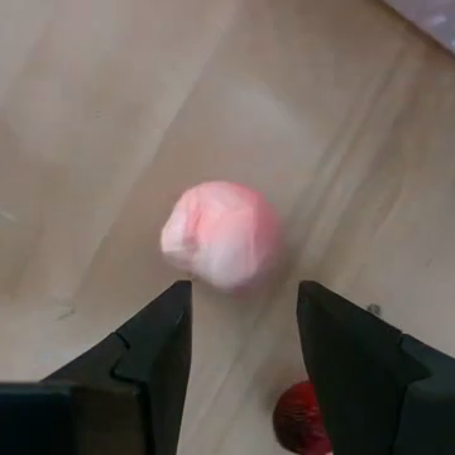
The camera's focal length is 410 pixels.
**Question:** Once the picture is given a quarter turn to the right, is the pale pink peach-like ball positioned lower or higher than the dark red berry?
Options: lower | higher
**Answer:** higher

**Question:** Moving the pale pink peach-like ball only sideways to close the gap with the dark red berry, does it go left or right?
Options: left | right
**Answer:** right

